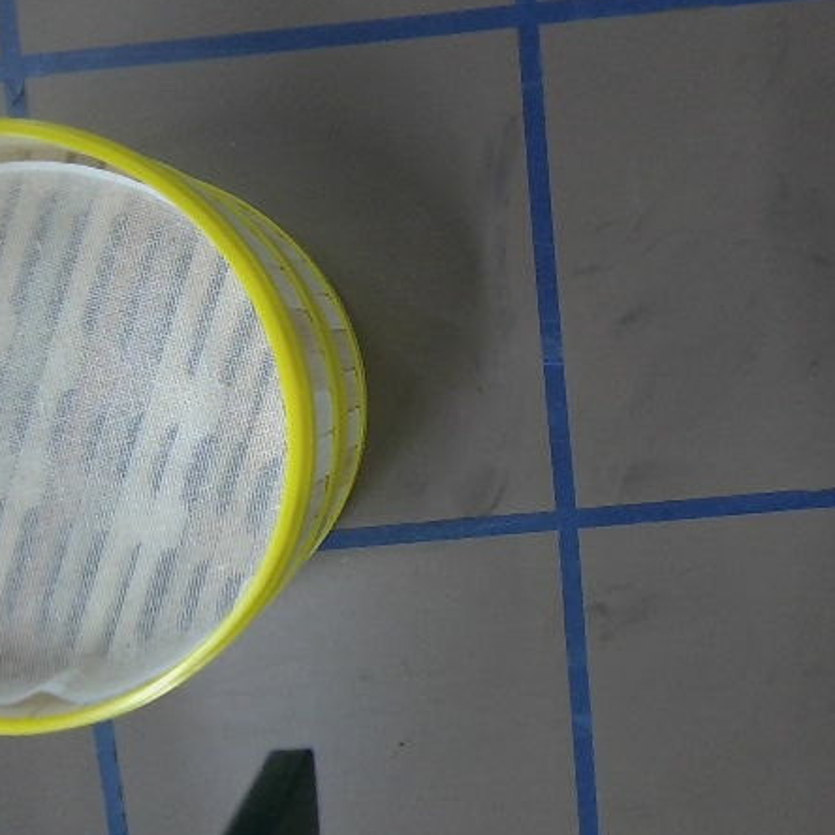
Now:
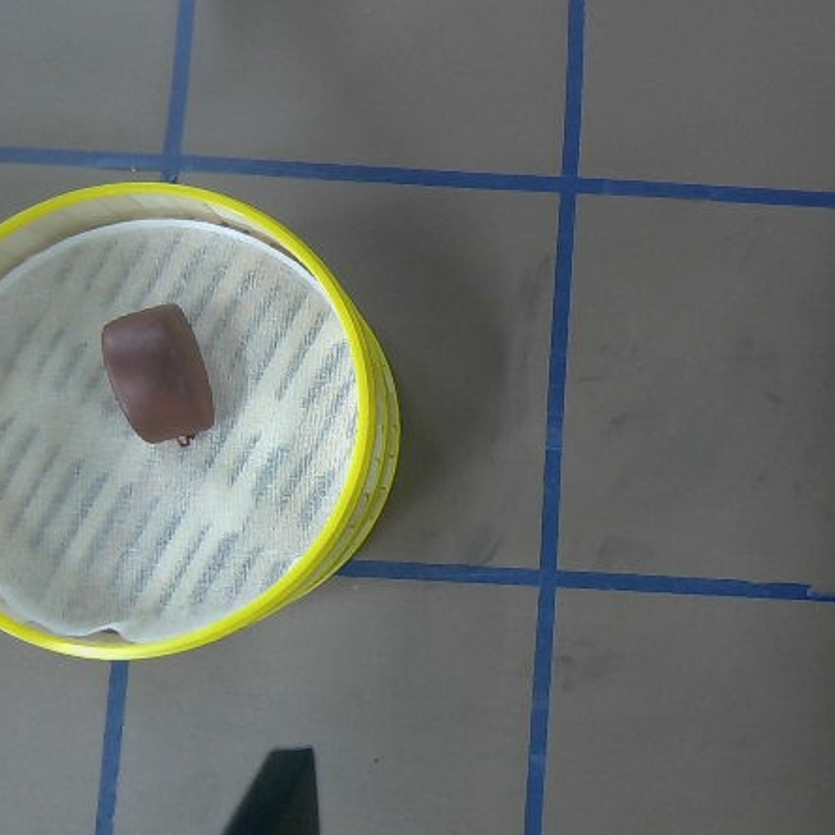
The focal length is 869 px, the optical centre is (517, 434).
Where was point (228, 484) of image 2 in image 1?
[152, 492]
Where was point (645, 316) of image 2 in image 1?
[648, 179]
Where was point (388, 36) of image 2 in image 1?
out of view
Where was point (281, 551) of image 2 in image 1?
[233, 564]
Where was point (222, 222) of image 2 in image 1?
[68, 158]
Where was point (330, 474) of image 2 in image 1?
[273, 464]
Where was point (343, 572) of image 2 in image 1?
[325, 547]
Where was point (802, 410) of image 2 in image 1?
out of view
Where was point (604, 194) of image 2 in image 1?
[576, 20]
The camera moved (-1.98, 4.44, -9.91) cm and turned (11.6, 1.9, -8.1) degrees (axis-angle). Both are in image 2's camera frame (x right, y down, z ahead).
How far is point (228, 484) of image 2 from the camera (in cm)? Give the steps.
Match in image 1: (152, 492)
Lens distortion: small
With the camera's turn undone = (152, 492) rotated by (-11.6, -1.9, 8.1) degrees = (89, 618)
Shift in x = 89 - 228 = -139 px
Pixels from centre = 89 - 517 = -428 px
Depth = (focal length * move right - pixels from centre * move ahead) / shift = (869 * (-1.98) - (-428) * (-9.91)) / (-139) = (-1720.62 - 4241.48) / (-139) = -5962.1 / (-139) = 42.9 cm
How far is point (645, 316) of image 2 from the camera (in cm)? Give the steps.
Match in image 1: (648, 179)
Lens distortion: small
With the camera's turn undone = (648, 179) rotated by (-11.6, -1.9, 8.1) degrees = (636, 380)
Shift in y = 380 - 316 = 64 px
Pixels from centre = 380 - 434 = -54 px
Depth = (focal length * move down - pixels from centre * move ahead) / shift = (869 * 4.44 - (-54) * (-9.91)) / 64 = (3858.36 - 535.14) / 64 = 3323.22 / 64 = 51.9 cm
